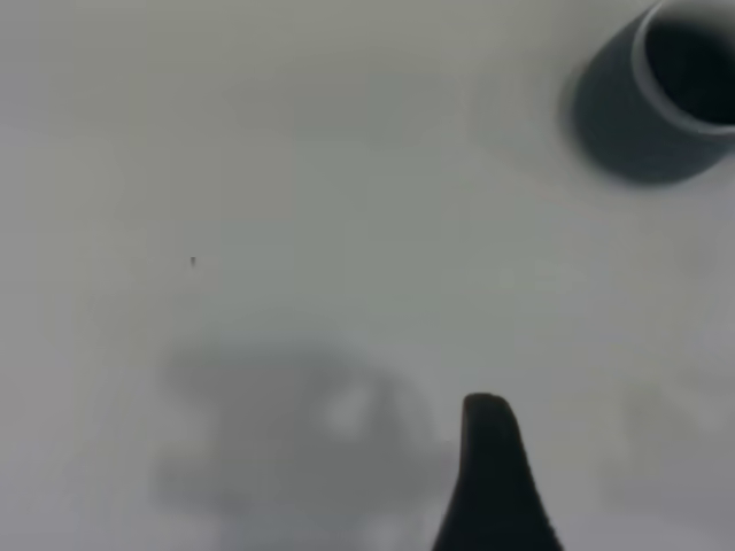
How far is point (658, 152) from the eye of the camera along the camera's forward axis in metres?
0.383

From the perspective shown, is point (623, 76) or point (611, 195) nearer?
point (623, 76)

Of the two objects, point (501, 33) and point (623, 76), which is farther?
point (501, 33)

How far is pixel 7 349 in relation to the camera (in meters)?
0.401

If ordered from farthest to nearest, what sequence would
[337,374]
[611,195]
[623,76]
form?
[611,195] > [337,374] > [623,76]

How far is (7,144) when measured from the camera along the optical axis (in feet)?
1.382

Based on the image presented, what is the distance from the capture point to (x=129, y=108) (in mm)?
429

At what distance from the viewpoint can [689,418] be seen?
1.370ft

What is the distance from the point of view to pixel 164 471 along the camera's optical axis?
0.396 metres

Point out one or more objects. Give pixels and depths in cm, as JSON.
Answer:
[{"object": "cup", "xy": [662, 99], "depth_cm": 35.9}]

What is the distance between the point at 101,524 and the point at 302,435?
0.118 metres

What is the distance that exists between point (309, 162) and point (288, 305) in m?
0.090

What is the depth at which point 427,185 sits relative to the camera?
43.2cm

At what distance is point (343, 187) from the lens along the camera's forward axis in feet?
1.407

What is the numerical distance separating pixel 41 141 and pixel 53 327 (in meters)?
0.112

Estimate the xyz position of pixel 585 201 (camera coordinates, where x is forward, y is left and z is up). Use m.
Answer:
(0.436, -0.130, 0.051)

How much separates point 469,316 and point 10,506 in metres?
0.277

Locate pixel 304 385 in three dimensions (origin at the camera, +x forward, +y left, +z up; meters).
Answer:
(0.408, 0.041, -0.059)
